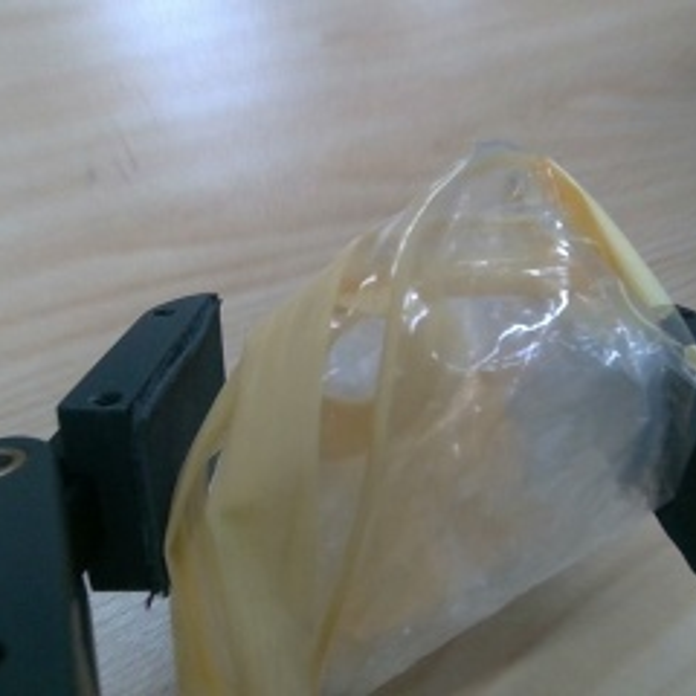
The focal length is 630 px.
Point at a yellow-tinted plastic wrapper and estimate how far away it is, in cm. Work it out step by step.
Pixel: (448, 433)
Edges: (175, 620), (645, 270)
Apparent size = √((645 − 175)² + (620 − 270)²) = 586 px
Actual size ≈ 7.9 cm
Distance from the camera = focal length × actual size / apparent size = 630 × 7.9 / 586 = 8.5 cm
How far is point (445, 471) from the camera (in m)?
0.077
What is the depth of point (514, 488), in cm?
7.9
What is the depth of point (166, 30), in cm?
18.8
